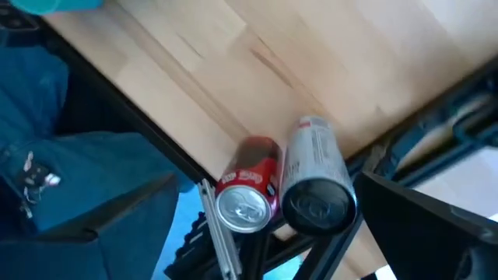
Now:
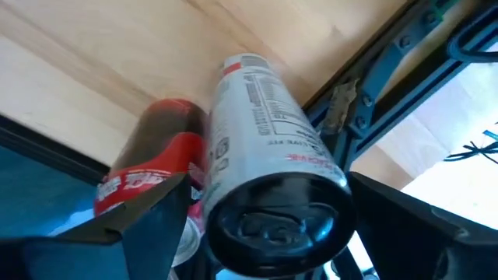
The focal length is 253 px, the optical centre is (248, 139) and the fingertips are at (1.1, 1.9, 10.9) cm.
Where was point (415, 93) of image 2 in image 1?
[434, 165]
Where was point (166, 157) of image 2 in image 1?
[259, 168]
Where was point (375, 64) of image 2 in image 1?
[403, 136]
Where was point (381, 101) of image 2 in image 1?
[405, 167]
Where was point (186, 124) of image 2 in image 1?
[269, 152]
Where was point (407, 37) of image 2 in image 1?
[429, 122]
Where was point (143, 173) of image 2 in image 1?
[248, 173]
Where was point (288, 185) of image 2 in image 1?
[323, 185]
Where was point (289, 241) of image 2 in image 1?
[320, 214]
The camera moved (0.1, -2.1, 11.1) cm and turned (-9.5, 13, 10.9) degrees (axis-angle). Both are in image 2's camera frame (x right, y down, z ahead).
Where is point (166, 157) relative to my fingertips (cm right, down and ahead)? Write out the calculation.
Match in image 1: (259, 168)
Lens distortion: small
Corrected for the turn = (259, 168) rotated by (9.5, -13, -10.9) degrees = (203, 129)
Shift in x = 203 - 166 = 37 px
Pixels from centre = 203 - 248 = -45 px
Depth = (focal length * move right - pixels from centre * move ahead) / shift = (253 * 0.1 - (-45) * 11.1) / 37 = (25.3 - (-499.5)) / 37 = 524.8 / 37 = 14.2 cm
Right of the camera = (x - centre x) * depth / focal length = (166 - 248) * 14.2 / 253 = -4.6 cm
Down from the camera = (y - centre y) * depth / focal length = (157 - 139) * 14.2 / 253 = 1.0 cm
Offset = (right, down, depth) - fingertips = (-4.6, 1.0, 14.2) - (1.1, 1.9, 10.9) = (-5.7, -0.9, 3.3) cm
Between the fingers? no
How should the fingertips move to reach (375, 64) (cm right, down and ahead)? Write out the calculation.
Match in image 1: (403, 136)
Lens distortion: small
Corrected for the turn = (403, 136) rotated by (9.5, -13, -10.9) degrees = (329, 74)
Shift in x = 329 - 375 = -46 px
Pixels from centre = 329 - 248 = 81 px
Depth = (focal length * move right - pixels from centre * move ahead) / shift = (253 * 0.1 - 81 * 11.1) / (-46) = (25.3 - 899.1) / (-46) = -873.8 / (-46) = 19.0 cm
Right of the camera = (x - centre x) * depth / focal length = (375 - 248) * 19.0 / 253 = 9.5 cm
Down from the camera = (y - centre y) * depth / focal length = (64 - 139) * 19.0 / 253 = -5.6 cm
Offset = (right, down, depth) - fingertips = (9.5, -5.6, 19.0) - (1.1, 1.9, 10.9) = (8.4, -7.5, 8.1) cm
Between the fingers? no
